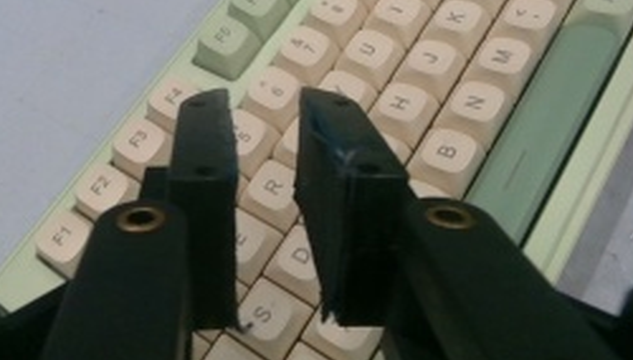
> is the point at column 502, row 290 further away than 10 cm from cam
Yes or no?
no
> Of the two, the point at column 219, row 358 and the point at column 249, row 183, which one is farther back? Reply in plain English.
Of the pair the point at column 219, row 358 and the point at column 249, row 183, the one farther out is the point at column 249, row 183.
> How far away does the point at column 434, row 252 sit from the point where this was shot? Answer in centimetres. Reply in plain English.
From where the picture was taken, the point at column 434, row 252 is about 7.5 cm away.
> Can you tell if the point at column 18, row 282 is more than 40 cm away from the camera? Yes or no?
no
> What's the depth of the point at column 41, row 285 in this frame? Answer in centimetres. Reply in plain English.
From the lens, the point at column 41, row 285 is about 16.0 cm away.
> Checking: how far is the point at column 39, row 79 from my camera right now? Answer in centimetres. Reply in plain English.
The point at column 39, row 79 has a depth from the camera of 24.5 cm.
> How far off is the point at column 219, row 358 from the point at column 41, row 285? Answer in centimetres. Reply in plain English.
The point at column 41, row 285 and the point at column 219, row 358 sit about 6.3 cm from each other.
